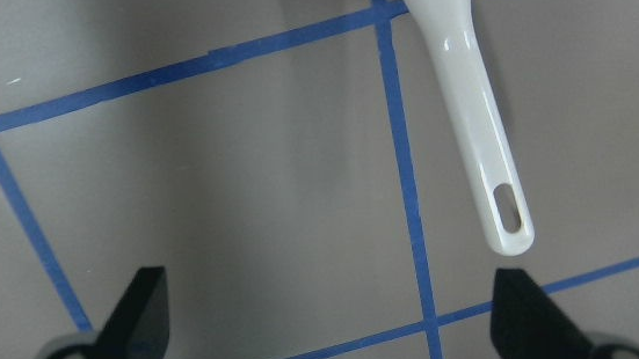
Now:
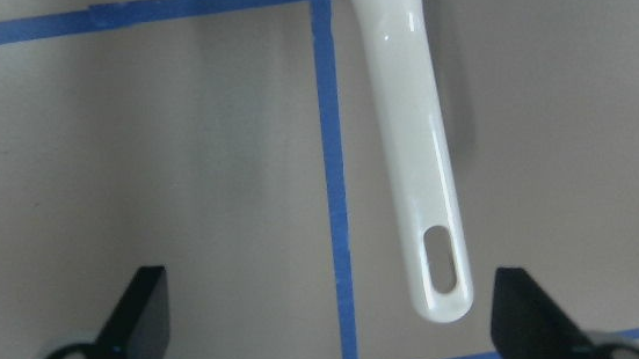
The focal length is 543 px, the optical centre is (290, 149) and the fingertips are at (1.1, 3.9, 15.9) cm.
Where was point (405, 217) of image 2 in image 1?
[477, 179]
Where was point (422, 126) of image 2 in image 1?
[482, 110]
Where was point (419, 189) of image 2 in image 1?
[486, 158]
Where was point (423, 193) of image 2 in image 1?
[490, 161]
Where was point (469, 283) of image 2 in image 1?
[529, 223]
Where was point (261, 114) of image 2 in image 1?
[343, 116]
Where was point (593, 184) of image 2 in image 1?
[608, 137]
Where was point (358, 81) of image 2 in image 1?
[416, 80]
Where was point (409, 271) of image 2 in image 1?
[484, 219]
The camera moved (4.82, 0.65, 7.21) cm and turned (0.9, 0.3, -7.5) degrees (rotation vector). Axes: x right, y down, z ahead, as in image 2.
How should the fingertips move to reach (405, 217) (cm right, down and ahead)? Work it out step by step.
Match in image 1: (477, 179)
Lens distortion: small
With the camera's turn undone = (477, 179) rotated by (-0.9, -0.3, 7.5) degrees = (468, 211)
Shift in x = 468 − 405 = 63 px
Pixels from centre = 468 − 290 = 178 px
Depth = (focal length × move right − pixels from centre × move ahead) ÷ shift = (543 × 4.82 − 178 × 7.21) ÷ 63 = (2617.26 − 1283.38) ÷ 63 = 1333.88 ÷ 63 = 21.2 cm
Right of the camera = (x − centre x) × depth ÷ focal length = (405 − 290) × 21.2 ÷ 543 = 4.5 cm
Down from the camera = (y − centre y) × depth ÷ focal length = (217 − 149) × 21.2 ÷ 543 = 2.7 cm
Offset = (right, down, depth) − fingertips = (4.5, 2.7, 21.2) − (1.1, 3.9, 15.9) = (3.4, -1.2, 5.3) cm
Would closing now pinch that exact spot? no
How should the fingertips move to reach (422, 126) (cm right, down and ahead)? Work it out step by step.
Match in image 1: (482, 110)
Lens distortion: small
With the camera's turn undone = (482, 110) rotated by (-0.9, -0.3, 7.5) degrees = (482, 144)
Shift in x = 482 − 422 = 60 px
Pixels from centre = 482 − 290 = 192 px
Depth = (focal length × move right − pixels from centre × move ahead) ÷ shift = (543 × 4.82 − 192 × 7.21) ÷ 60 = (2617.26 − 1384.32) ÷ 60 = 1232.94 ÷ 60 = 20.5 cm
Right of the camera = (x − centre x) × depth ÷ focal length = (422 − 290) × 20.5 ÷ 543 = 5.0 cm
Down from the camera = (y − centre y) × depth ÷ focal length = (126 − 149) × 20.5 ÷ 543 = -0.9 cm
Offset = (right, down, depth) − fingertips = (5.0, -0.9, 20.5) − (1.1, 3.9, 15.9) = (3.9, -4.8, 4.6) cm
Would closing now pinch that exact spot? no
